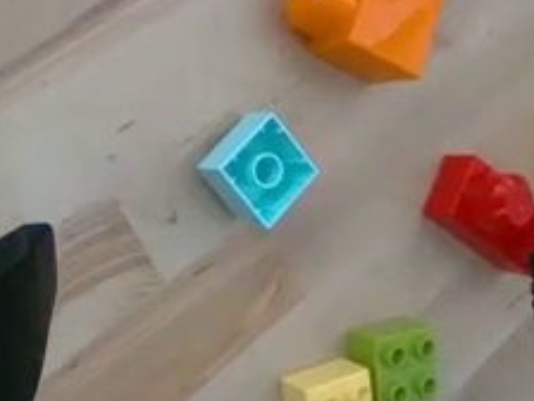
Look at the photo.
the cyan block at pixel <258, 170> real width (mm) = 36
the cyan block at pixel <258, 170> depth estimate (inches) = 11.7
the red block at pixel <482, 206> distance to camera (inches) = 13.2
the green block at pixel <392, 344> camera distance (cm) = 32.0
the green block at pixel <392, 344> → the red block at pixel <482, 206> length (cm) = 7.2
